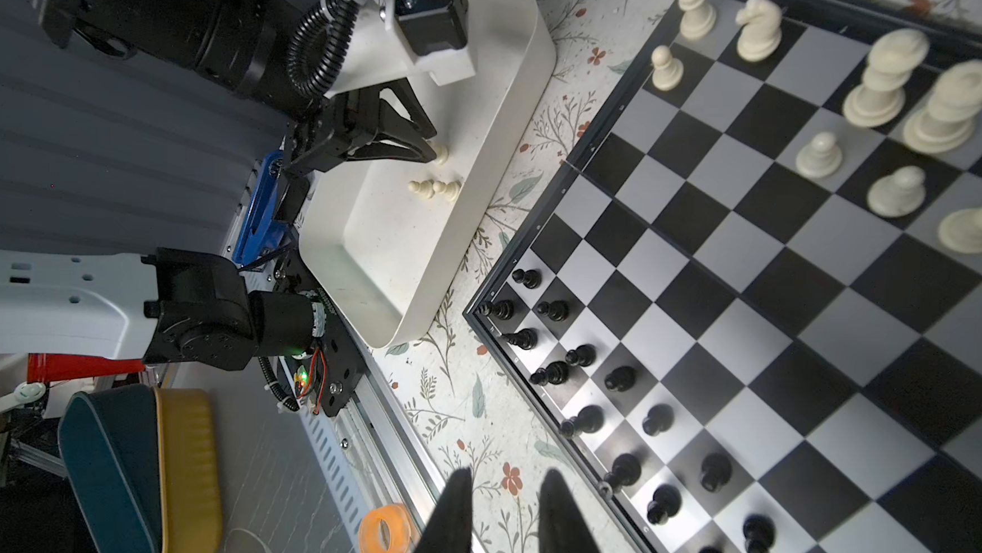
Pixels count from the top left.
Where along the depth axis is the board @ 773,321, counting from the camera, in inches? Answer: 6.8 inches
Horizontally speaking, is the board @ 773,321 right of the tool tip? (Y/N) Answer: Y
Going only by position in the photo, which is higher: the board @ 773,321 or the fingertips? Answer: the board @ 773,321
